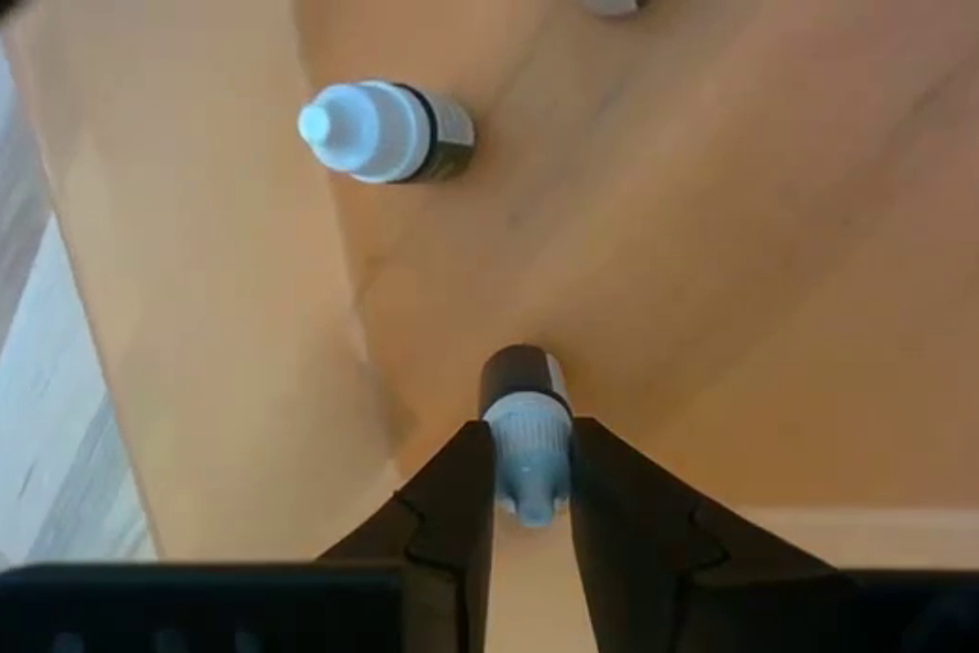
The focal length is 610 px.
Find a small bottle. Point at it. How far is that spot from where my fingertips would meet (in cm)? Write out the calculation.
Where the fingertips would meet: at (537, 451), depth ≈ 11.0 cm
Small bottle: at (386, 132), depth ≈ 10.5 cm
Forward = object depth - fingertip depth = 10.5 - 11.0 = -0.5 cm
Right of the fingertips ≈ -2.6 cm
Down from the fingertips ≈ -5.6 cm
Straight-line distance = √(forward² + right² + down²) = √((-0.5)² + (-2.6)² + (-5.6)²) = 6.2 cm
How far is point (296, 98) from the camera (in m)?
0.154
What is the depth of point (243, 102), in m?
0.159
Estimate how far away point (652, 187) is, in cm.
12.9
